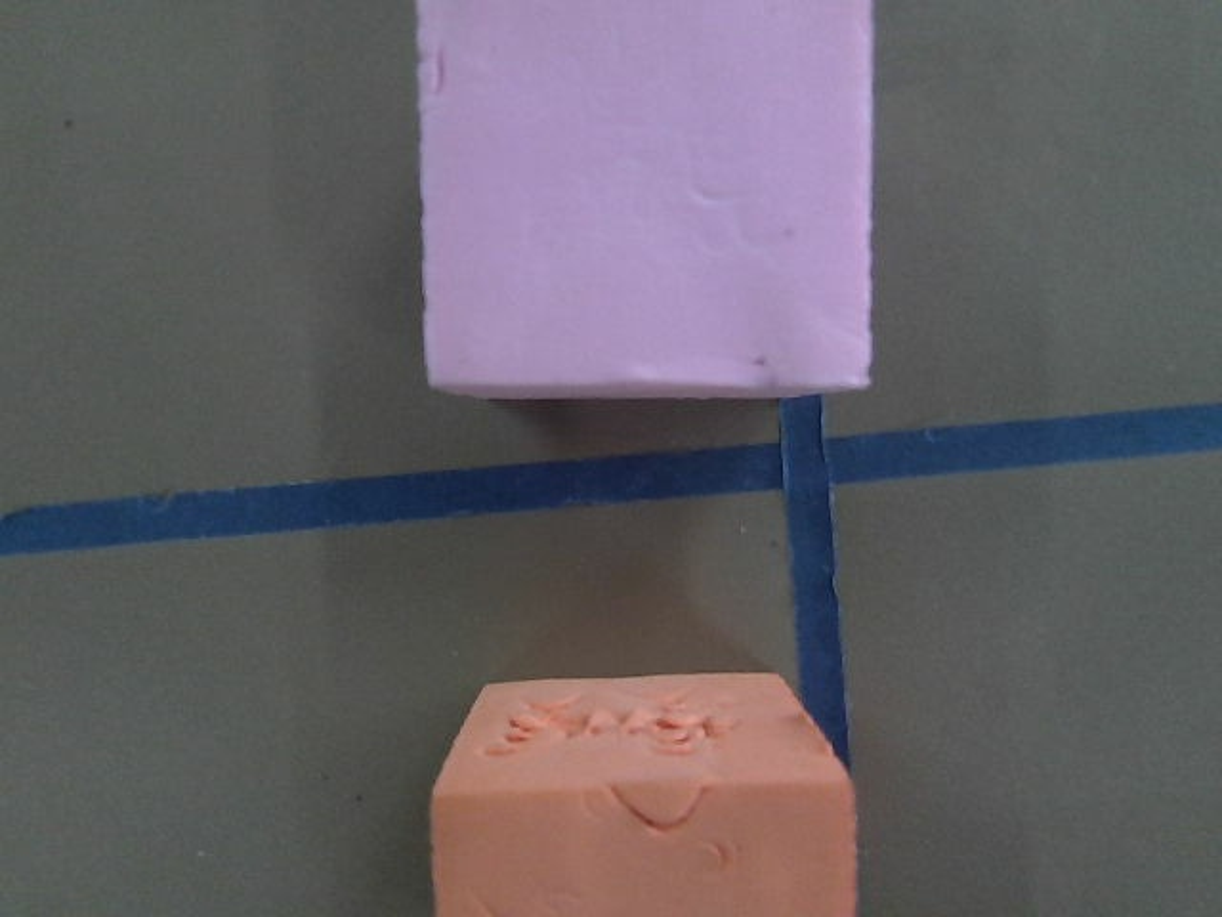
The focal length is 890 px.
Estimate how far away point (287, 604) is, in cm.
18.3
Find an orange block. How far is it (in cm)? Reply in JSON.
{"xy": [642, 793], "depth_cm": 11.9}
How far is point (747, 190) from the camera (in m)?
0.12
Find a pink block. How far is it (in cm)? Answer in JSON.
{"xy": [646, 191], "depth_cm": 12.2}
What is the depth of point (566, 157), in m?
0.12
